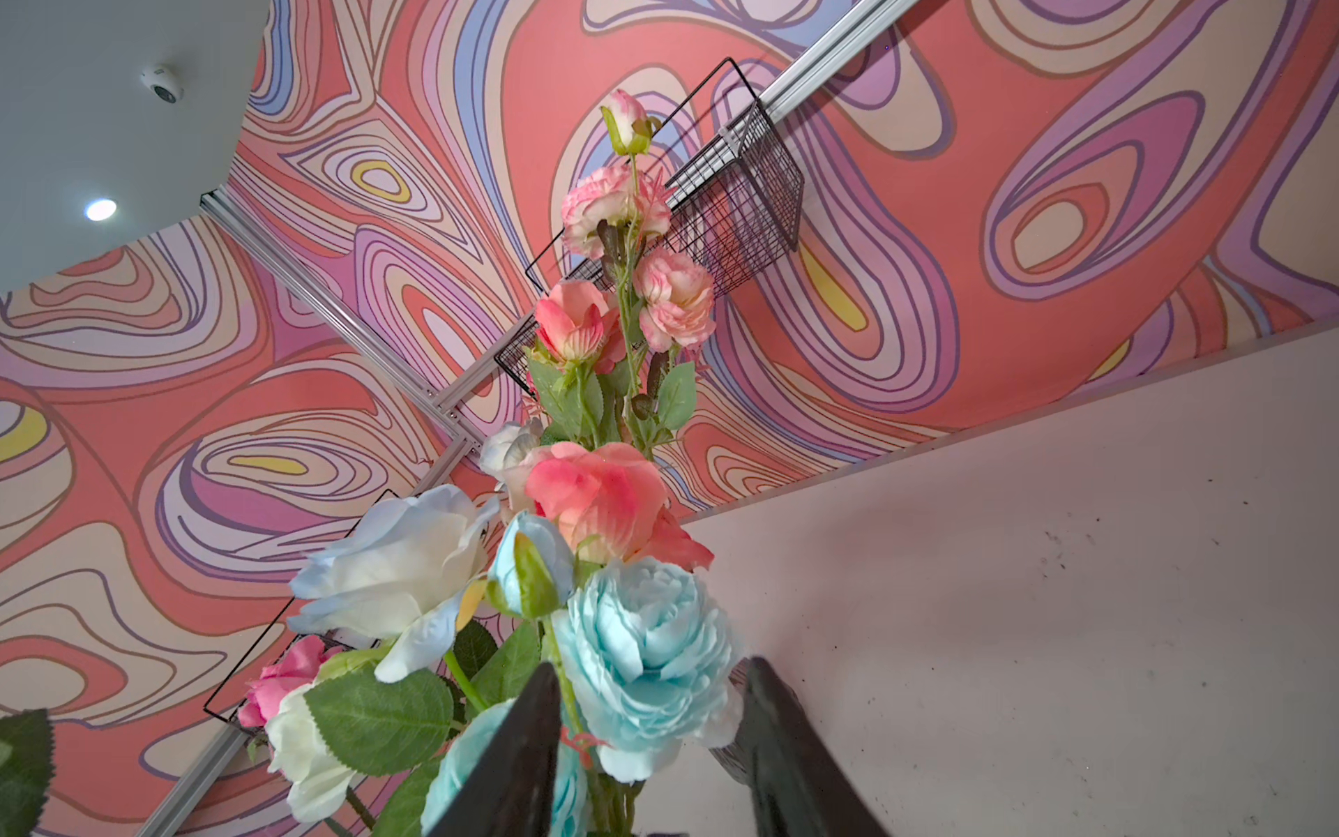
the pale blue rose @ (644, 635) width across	2.3 in.
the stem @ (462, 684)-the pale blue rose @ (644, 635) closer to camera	The pale blue rose.
